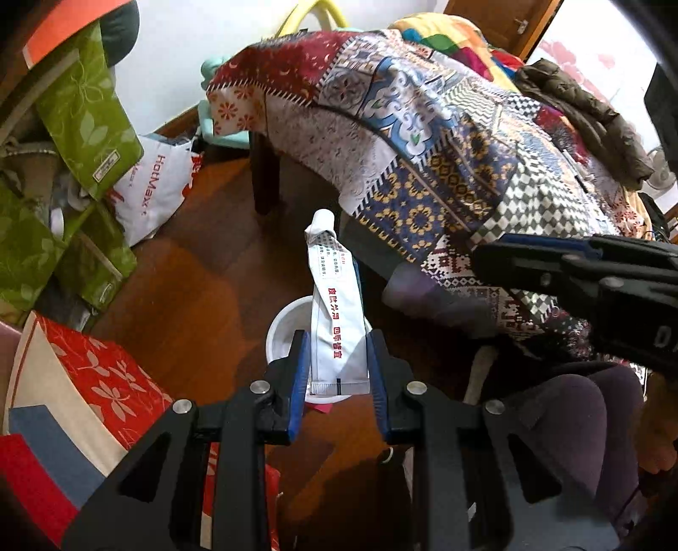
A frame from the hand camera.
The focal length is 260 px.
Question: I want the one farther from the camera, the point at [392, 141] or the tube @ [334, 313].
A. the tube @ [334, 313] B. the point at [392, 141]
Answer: B.

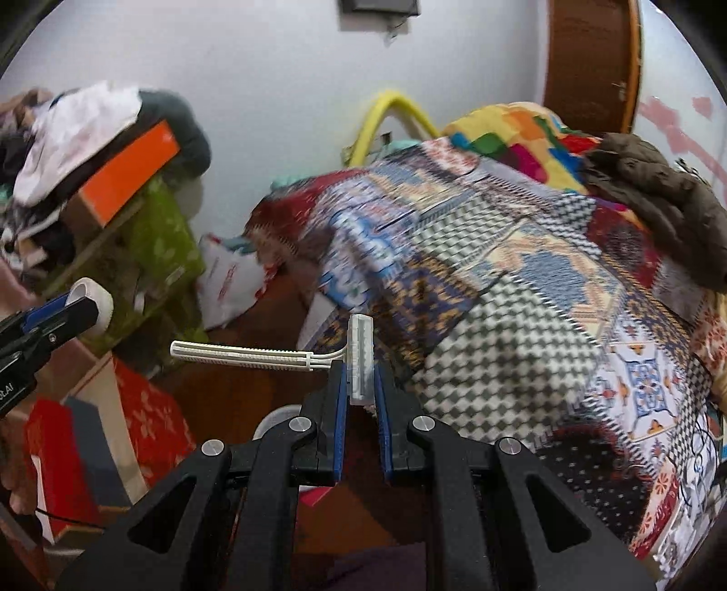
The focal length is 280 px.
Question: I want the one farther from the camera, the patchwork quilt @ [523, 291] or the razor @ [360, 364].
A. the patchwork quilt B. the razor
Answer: A.

